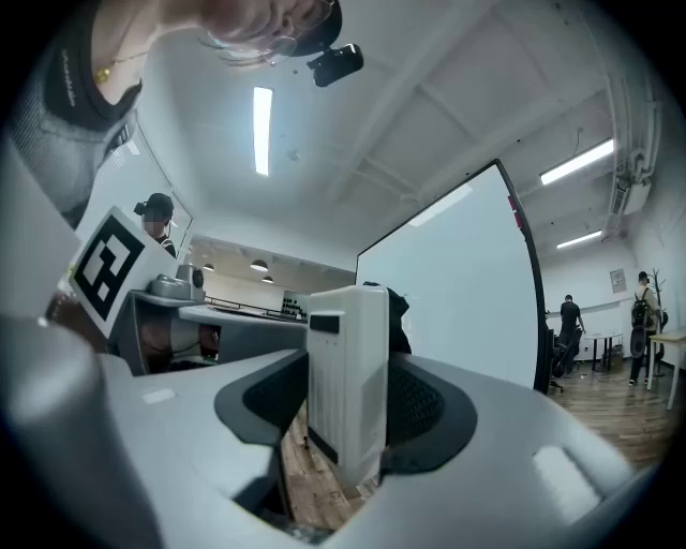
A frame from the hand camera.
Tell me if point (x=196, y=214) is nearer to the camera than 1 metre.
no
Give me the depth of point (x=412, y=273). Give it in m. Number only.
0.785
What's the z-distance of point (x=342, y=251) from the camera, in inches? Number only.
149.8
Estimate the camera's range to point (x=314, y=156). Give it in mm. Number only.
2402
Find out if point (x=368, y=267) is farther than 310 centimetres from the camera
no
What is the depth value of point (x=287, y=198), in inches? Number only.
126.9
